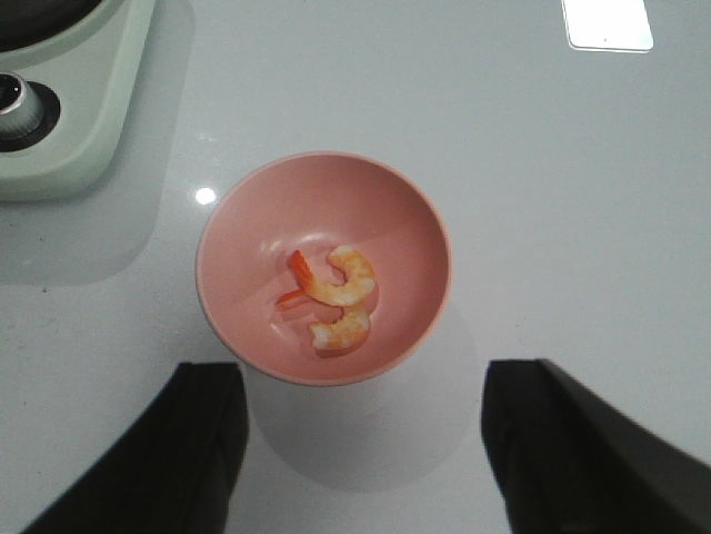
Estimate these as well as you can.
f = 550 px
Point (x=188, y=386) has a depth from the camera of 9.9 centimeters.
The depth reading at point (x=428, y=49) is 43.2 centimeters.
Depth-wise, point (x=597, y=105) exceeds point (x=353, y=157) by 9.4 centimeters.
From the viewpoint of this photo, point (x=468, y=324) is 33.6 centimeters away.
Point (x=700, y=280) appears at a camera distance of 35.2 centimeters.
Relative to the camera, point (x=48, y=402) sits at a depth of 31.1 centimeters.
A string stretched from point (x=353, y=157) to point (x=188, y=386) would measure 23.4 centimeters.
